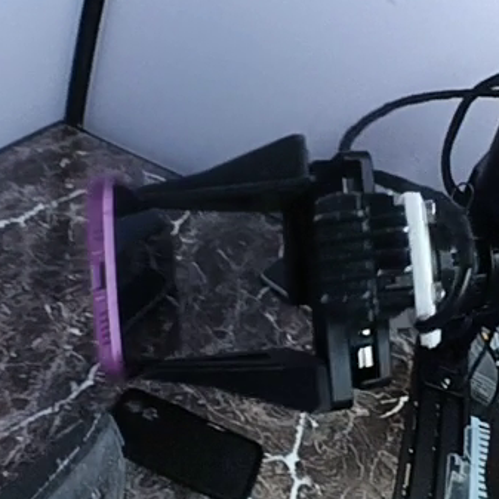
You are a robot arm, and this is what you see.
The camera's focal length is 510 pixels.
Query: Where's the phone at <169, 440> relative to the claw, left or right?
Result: left
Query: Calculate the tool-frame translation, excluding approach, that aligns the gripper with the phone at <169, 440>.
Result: Left 4.8 in and down 12.4 in.
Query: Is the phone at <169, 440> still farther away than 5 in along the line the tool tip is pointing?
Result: Yep.
